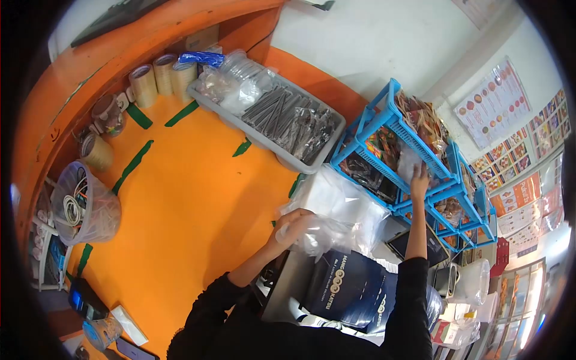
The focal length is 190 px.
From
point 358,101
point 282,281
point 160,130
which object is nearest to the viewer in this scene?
point 282,281

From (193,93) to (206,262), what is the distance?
0.503 meters

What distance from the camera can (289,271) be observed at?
44.5 centimetres

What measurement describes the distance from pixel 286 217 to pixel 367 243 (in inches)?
12.27

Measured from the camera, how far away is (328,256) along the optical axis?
38.8 centimetres

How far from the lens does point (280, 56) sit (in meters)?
0.598

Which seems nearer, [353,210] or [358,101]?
[353,210]

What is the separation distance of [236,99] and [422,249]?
664 mm

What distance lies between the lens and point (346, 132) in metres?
0.621

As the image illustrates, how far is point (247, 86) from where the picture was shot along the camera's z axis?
1.777 ft

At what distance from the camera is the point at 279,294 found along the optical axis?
0.417m

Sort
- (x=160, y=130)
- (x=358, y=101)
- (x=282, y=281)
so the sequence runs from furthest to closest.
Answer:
(x=358, y=101) → (x=160, y=130) → (x=282, y=281)

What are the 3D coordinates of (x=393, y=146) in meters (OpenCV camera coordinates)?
(0.324, -0.111, 0.538)

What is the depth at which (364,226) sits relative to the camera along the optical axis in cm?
52.8

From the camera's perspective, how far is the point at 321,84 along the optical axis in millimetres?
626

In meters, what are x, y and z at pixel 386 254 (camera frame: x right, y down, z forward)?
(0.325, 0.261, 0.557)

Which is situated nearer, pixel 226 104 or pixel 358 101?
pixel 226 104

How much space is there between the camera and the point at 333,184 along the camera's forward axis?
0.530 m

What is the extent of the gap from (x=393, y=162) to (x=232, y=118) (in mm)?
498

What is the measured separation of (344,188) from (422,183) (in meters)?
0.233

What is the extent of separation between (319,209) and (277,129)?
0.842ft

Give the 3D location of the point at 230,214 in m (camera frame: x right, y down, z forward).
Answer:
(-0.164, 0.088, 0.450)

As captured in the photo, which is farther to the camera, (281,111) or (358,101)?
(358,101)
